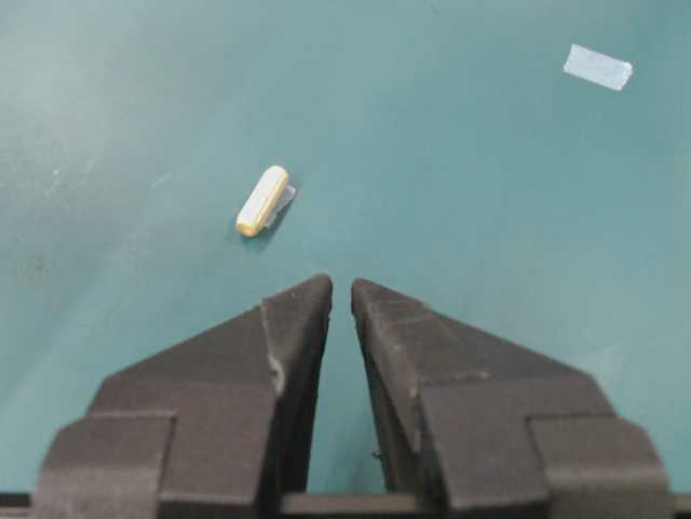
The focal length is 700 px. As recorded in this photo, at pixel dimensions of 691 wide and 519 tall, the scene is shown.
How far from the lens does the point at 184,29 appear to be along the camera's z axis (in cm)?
24.0

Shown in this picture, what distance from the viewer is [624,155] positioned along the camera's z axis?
0.823 ft

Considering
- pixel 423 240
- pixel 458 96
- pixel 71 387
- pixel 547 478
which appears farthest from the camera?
pixel 458 96

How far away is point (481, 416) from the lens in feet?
0.252

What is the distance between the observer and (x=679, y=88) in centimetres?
27.7

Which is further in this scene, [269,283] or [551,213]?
[551,213]

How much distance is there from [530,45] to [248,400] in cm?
23.4

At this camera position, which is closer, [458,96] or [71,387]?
[71,387]

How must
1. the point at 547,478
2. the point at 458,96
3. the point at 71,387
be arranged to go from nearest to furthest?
the point at 547,478 < the point at 71,387 < the point at 458,96

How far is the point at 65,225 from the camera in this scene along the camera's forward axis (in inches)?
7.67

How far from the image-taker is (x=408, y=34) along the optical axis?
0.860ft

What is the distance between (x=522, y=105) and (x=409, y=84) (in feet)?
0.137

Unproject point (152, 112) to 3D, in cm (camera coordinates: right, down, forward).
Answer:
(-5.9, -4.9, 22.0)

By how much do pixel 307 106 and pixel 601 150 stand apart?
106 millimetres

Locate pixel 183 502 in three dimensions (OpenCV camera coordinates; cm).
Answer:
(-1.5, 2.2, 6.6)

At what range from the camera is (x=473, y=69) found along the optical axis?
259 millimetres

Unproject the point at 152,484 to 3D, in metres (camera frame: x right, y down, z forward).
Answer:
(-0.018, 0.021, 0.067)

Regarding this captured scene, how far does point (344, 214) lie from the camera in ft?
0.703

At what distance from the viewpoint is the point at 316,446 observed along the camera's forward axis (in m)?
0.176

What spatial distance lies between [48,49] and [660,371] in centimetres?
21.4

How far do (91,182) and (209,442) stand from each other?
0.492 ft

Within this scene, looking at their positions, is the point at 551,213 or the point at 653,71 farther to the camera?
the point at 653,71

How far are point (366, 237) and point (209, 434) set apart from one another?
0.142m
